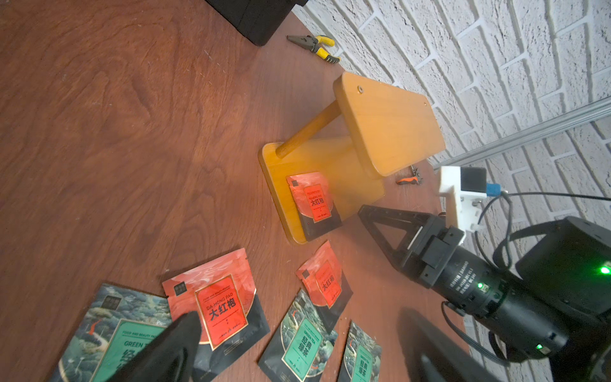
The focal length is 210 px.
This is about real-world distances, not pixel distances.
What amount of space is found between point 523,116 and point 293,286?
2.723 feet

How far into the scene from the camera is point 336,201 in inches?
14.08

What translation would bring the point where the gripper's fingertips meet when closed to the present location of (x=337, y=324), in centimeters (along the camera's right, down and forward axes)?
(5.2, 11.9, 20.6)

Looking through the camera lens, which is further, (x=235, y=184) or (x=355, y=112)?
(x=235, y=184)

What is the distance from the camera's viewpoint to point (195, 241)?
21.2 centimetres

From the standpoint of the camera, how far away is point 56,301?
0.15 metres

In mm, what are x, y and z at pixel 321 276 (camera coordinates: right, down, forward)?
(29, 106, 300)

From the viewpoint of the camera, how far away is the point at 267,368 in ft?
0.72

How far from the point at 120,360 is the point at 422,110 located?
0.44 m

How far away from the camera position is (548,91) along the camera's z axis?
0.56 m

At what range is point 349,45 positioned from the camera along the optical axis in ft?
1.78

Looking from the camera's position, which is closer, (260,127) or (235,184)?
(235,184)

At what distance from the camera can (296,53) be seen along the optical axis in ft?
1.39

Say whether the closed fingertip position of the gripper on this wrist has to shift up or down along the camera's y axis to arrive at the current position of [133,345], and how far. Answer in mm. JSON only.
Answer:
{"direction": "down", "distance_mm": 54}

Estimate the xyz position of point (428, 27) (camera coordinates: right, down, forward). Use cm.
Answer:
(29.1, -36.3, 48.9)

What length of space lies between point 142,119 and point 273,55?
0.826 feet

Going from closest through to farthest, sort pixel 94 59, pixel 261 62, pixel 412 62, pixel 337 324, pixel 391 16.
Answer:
1. pixel 94 59
2. pixel 337 324
3. pixel 261 62
4. pixel 391 16
5. pixel 412 62

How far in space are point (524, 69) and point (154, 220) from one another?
2.707 feet

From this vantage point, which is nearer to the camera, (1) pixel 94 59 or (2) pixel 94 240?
(2) pixel 94 240

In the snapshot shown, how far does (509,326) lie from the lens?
8.69 inches

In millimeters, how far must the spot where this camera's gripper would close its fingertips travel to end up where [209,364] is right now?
151

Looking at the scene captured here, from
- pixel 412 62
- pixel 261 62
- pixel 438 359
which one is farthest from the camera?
pixel 412 62

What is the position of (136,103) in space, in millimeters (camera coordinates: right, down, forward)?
(-164, -87, 213)

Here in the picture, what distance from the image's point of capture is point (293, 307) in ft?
0.86

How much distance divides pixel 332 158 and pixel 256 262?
0.725ft

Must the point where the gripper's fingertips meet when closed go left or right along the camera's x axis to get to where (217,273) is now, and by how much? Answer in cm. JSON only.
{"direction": "left", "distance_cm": 8.4}

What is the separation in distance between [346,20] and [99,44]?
495mm
